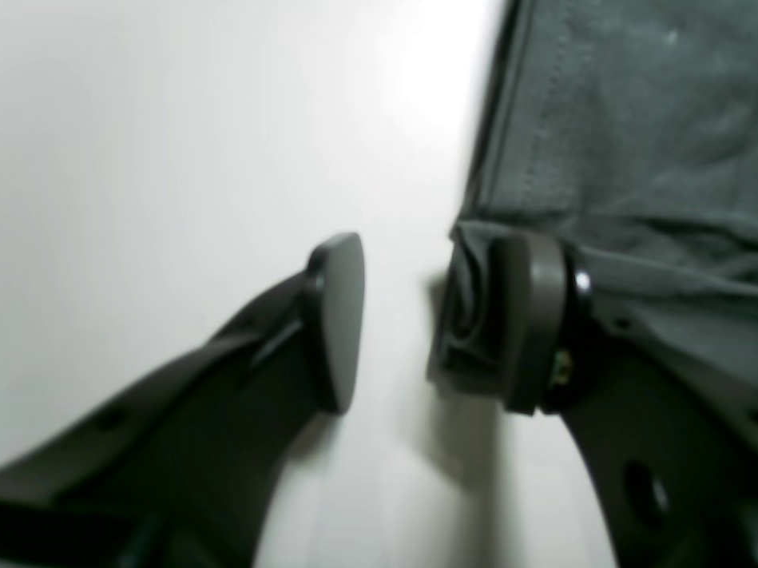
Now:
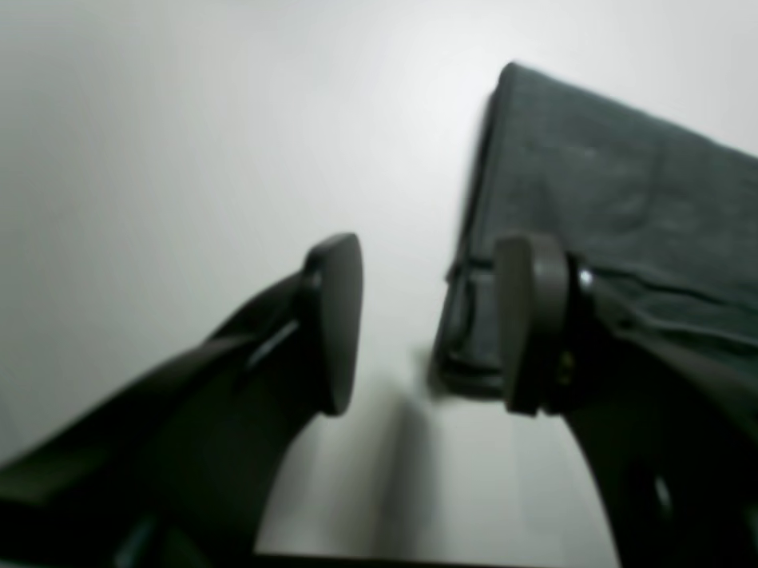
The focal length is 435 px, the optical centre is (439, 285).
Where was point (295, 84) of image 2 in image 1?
out of view
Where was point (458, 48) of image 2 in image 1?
out of view
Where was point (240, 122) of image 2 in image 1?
out of view
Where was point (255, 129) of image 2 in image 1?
out of view
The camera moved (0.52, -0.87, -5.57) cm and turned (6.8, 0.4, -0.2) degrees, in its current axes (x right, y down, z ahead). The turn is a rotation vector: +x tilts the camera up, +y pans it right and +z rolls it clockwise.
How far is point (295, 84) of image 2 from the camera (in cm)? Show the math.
Match in image 1: out of view, so can't triangulate
Depth: about 18.3 cm
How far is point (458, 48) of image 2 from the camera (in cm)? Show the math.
Match in image 1: out of view, so can't triangulate
Depth: about 19.6 cm
